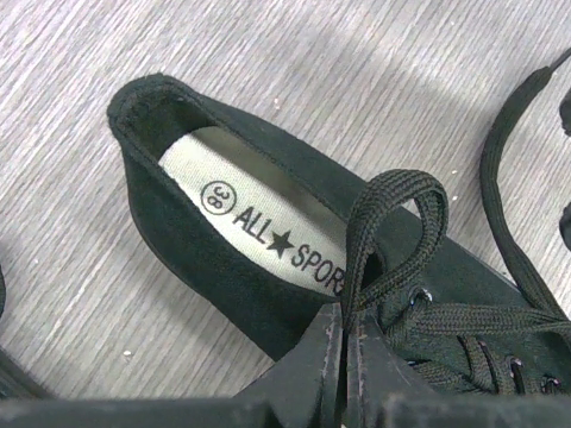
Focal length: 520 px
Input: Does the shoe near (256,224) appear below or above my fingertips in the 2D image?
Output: The shoe near (256,224) appears above the fingertips in the 2D image.
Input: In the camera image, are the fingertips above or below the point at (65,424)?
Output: In the camera image, the fingertips are above the point at (65,424).
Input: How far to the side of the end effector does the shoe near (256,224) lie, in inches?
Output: My estimate is 1in to the left.
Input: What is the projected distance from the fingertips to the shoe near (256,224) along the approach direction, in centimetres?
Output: 4cm from the fingertips.
